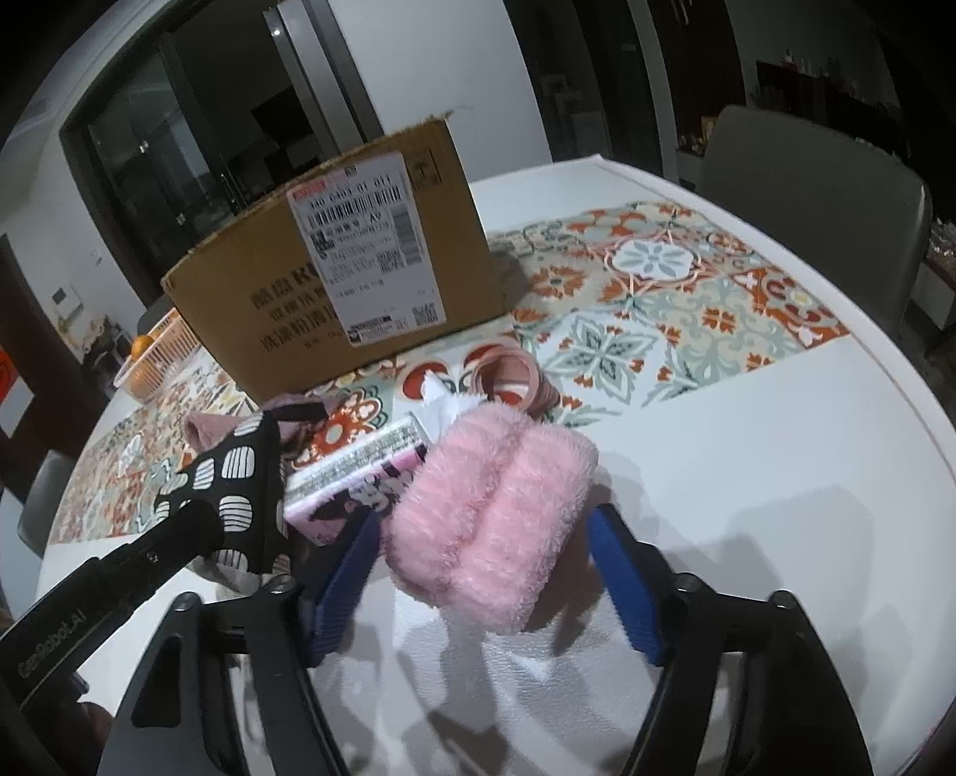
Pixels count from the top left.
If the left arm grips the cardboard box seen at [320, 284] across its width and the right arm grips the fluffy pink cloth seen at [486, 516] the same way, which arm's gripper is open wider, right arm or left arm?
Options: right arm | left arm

left arm

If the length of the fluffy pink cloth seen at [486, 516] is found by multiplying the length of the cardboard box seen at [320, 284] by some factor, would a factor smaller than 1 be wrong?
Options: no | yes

no

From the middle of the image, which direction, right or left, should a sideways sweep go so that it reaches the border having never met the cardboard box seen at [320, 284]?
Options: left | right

right

